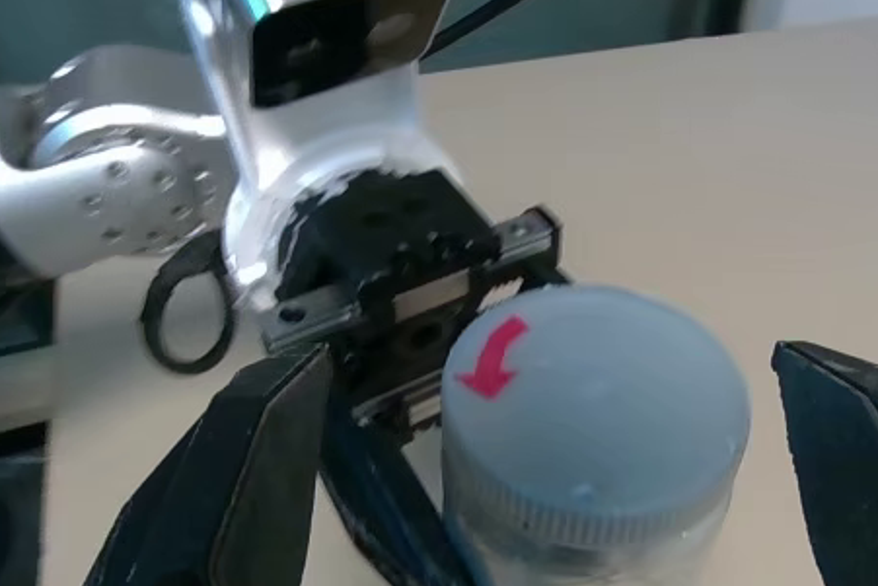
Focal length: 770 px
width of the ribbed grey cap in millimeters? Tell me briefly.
To fit around the ribbed grey cap, the fingers should spread 55 millimetres.
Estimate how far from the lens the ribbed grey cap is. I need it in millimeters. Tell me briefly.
The depth of the ribbed grey cap is 137 millimetres.
